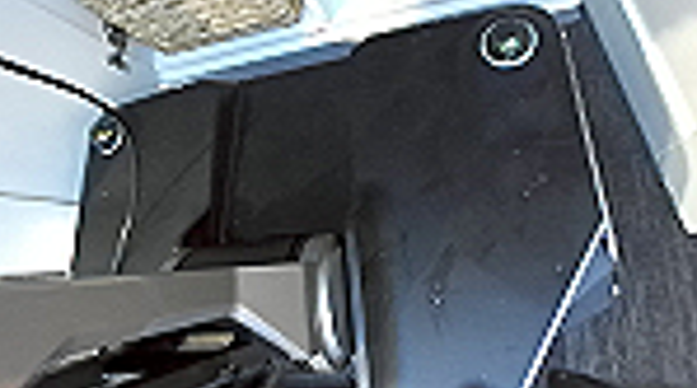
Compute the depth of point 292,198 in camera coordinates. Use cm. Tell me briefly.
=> Point 292,198 sits about 50.2 cm away.
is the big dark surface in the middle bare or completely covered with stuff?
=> mostly bare
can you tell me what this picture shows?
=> it's a blurry close-up of a big dark panel or mat with a round, light-rimmed spot near each of its two upper corners, pale surfaces around it, a speckled tan patch at the top and a grey mechanical part at the lower left.
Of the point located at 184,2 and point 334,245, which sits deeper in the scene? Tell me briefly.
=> The point located at 184,2 sits farther back.
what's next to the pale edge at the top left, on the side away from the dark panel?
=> a rough, speckled tan patch is next to it.
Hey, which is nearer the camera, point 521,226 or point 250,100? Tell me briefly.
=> That's point 521,226.
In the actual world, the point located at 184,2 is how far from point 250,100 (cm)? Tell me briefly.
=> Around 22.7 cm, point to point.
